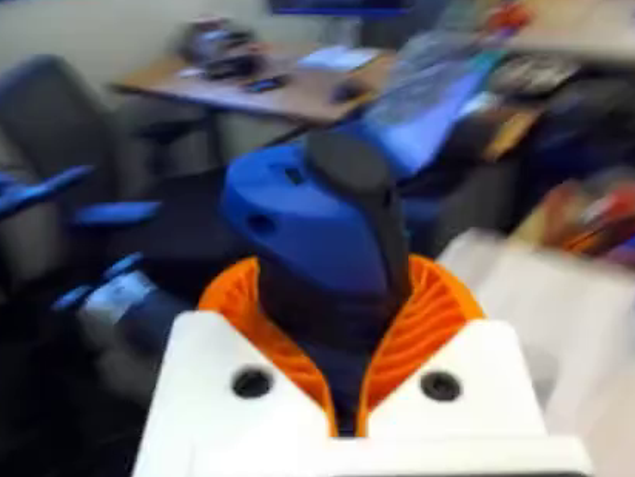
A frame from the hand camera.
Q1. Now determine: pixel (87, 53) or pixel (259, 25), which is farther from the camera? Return JSON.
A1. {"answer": "pixel (259, 25)"}

Q2. I need the actual distance from pixel (59, 42) to pixel (28, 37), not the on-screen one. In meters, please. Return JSON.
A2. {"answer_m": 0.11}

Q3. Let me know the depth of pixel (83, 48). In meters, please. Return JSON.
A3. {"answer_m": 2.26}

Q4. What's the length of the vector from pixel (88, 11) to pixel (87, 53)? In meters, please. Return JSON.
A4. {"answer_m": 0.16}

Q5. depth from camera for pixel (80, 34)
In meters, please. Return JSON.
A5. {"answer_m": 2.24}

Q6. Distance of pixel (88, 11) from the lens? In meters, please. Return JSON.
A6. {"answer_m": 2.25}

